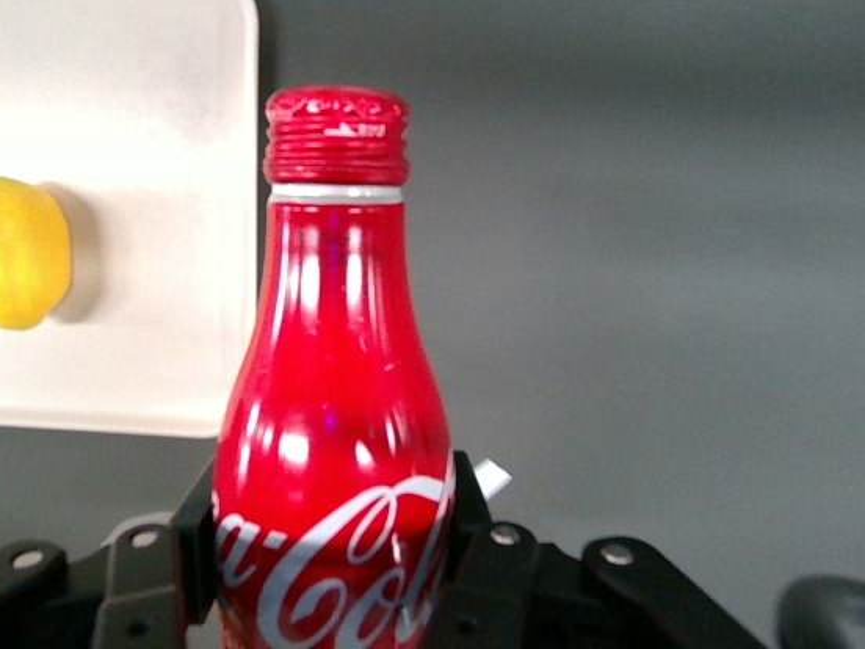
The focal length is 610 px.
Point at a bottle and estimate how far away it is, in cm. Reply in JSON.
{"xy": [334, 467], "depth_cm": 10.3}
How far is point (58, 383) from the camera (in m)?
0.364
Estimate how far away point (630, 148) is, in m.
0.327
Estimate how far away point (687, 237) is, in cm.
33.7
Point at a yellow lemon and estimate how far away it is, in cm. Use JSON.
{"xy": [10, 240], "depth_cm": 29.8}
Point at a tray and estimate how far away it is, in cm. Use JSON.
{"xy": [86, 72], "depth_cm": 32.2}
